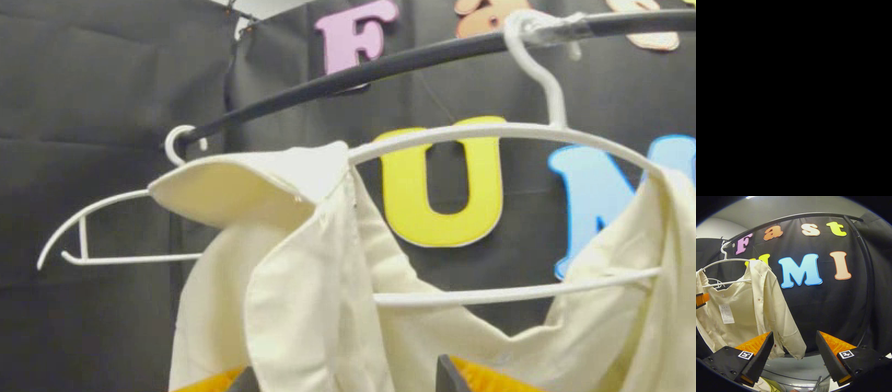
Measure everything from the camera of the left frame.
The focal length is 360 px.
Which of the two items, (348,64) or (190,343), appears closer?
(190,343)

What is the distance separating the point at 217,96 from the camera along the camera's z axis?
3.834 feet

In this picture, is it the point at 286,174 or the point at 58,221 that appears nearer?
the point at 286,174

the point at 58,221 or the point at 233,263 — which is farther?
the point at 58,221

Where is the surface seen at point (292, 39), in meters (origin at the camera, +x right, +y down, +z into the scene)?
(-0.197, -0.642, 1.133)

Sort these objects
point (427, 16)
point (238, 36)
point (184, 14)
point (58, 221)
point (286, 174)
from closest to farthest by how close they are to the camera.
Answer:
point (286, 174), point (58, 221), point (427, 16), point (184, 14), point (238, 36)

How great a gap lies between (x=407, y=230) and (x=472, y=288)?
21.5cm

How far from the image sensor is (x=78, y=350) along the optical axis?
2.026 feet

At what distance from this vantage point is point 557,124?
17.4cm

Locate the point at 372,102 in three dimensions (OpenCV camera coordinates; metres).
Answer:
(0.069, -0.295, 0.940)

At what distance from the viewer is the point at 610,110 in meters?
0.621

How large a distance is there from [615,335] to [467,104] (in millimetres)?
726

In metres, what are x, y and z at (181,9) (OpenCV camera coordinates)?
(-0.661, -0.843, 1.091)

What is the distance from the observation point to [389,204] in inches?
33.31

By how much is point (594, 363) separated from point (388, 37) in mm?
1029

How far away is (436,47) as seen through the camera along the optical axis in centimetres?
23.9

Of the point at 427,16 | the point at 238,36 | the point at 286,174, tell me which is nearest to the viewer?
the point at 286,174

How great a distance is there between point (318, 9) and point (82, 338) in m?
1.401

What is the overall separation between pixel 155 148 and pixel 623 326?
44.94 inches

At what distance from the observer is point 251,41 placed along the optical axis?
123.3cm

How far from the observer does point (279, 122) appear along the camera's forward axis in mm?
1082

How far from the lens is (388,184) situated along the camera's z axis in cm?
85.6

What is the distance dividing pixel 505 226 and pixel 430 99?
414 millimetres
